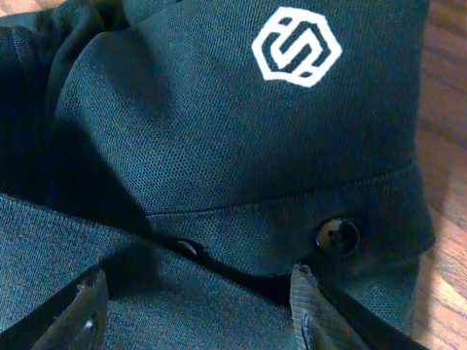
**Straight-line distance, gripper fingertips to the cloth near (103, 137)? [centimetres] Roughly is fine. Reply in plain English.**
Roughly 5 cm.

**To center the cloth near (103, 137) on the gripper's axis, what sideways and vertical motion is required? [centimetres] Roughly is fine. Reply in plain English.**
You'd move 3 cm to the left and 4 cm up.

